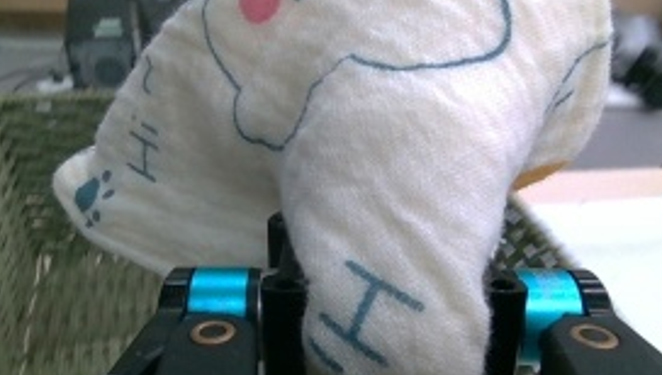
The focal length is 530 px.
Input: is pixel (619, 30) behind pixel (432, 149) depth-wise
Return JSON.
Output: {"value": true}
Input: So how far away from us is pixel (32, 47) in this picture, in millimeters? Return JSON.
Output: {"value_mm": 2125}
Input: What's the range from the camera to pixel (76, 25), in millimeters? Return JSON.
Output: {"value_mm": 1422}
